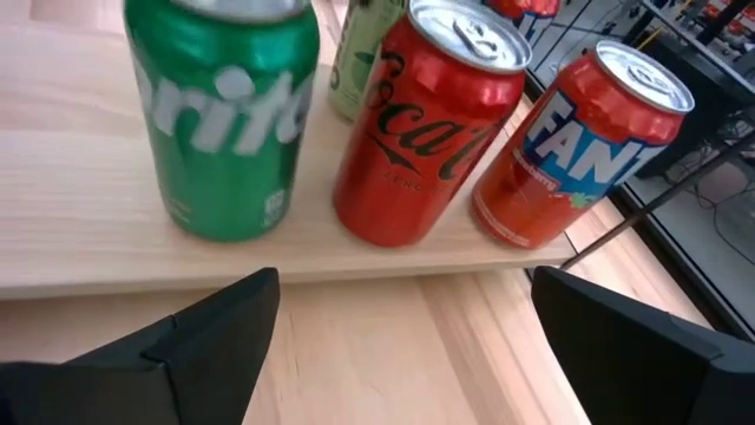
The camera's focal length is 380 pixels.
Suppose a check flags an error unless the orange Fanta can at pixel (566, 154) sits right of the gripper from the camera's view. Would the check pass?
Yes
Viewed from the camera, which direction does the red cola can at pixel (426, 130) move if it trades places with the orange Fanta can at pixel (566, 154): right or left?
Right
